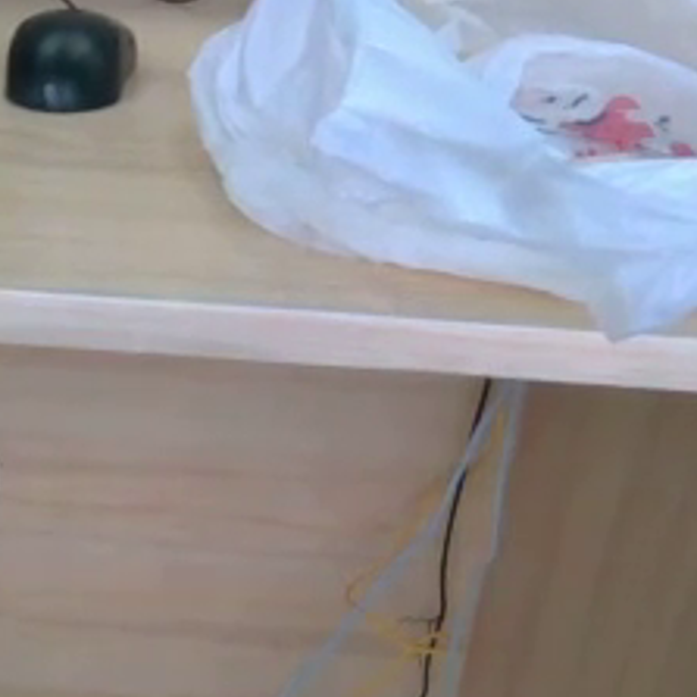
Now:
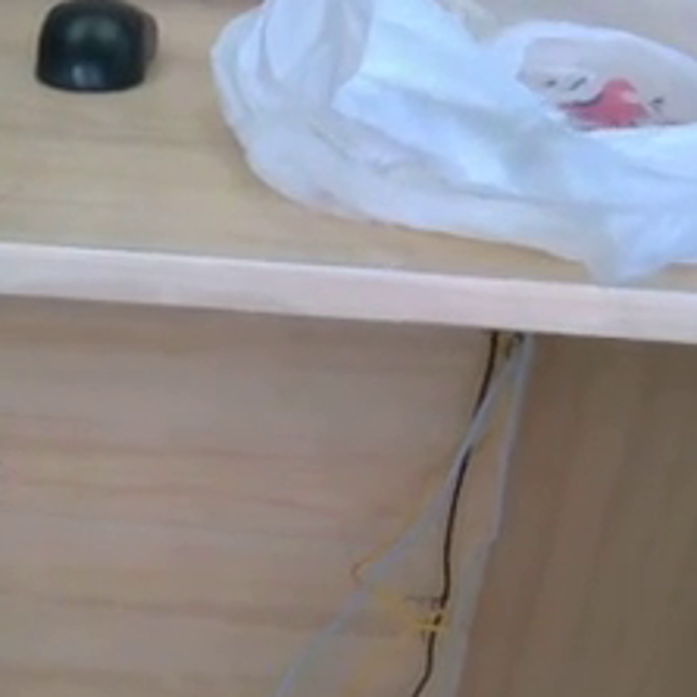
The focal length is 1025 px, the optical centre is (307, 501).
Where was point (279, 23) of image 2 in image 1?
[259, 43]
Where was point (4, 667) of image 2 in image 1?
out of view
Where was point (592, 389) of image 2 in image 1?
[593, 413]
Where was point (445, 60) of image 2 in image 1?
[437, 91]
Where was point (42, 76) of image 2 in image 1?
[12, 96]
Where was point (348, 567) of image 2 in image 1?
[342, 587]
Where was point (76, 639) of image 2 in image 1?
[64, 660]
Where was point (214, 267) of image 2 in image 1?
[186, 312]
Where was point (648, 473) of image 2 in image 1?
[653, 505]
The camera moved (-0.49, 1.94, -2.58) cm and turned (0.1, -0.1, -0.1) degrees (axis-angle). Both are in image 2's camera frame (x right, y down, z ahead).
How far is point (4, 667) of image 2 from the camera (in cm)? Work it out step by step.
In image 1: out of view, so can't triangulate
Depth by eye ≈ 114.4 cm
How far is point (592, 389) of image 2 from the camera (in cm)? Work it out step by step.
In image 1: (593, 413)
Lens distortion: small
With the camera's turn undone = (593, 413) rotated by (-0.1, 0.1, 0.1) degrees = (595, 415)
Parallax in y = 415 − 389 = 26 px
Pixels from centre = 415 − 501 = -86 px
Depth = (focal length × move down − pixels from centre × move ahead) ÷ parallax = (1025 × 1.94 − (-86) × (-2.58)) ÷ 26 = (1988.5 − 221.88) ÷ 26 = 1766.62 ÷ 26 = 67.9 cm
